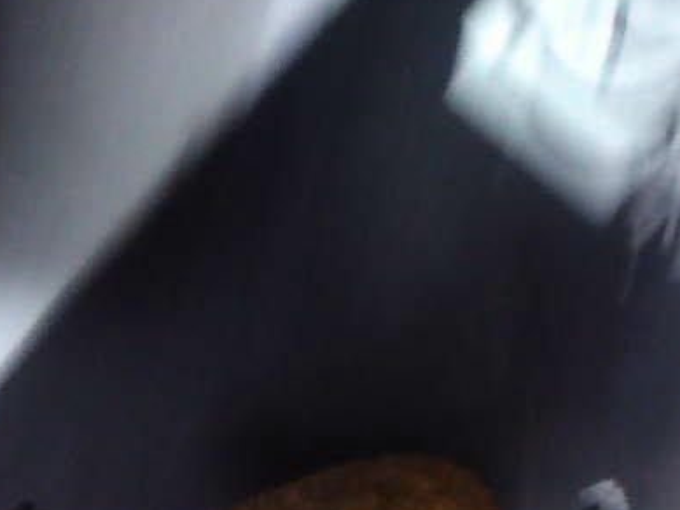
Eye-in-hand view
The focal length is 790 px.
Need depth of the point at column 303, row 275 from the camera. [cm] around 13.1 centimetres
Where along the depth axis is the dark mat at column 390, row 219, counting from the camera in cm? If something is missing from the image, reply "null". around 13.0 centimetres
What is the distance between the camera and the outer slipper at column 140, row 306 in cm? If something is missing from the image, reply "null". null
